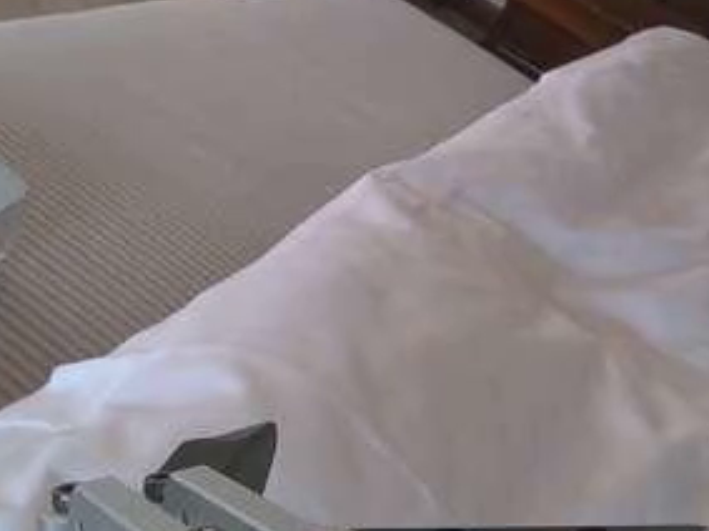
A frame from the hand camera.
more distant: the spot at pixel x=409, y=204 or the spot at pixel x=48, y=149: the spot at pixel x=48, y=149
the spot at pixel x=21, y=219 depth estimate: 69.6 cm
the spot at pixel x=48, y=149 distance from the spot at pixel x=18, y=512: 56.4 cm
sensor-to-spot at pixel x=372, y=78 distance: 126.7 cm
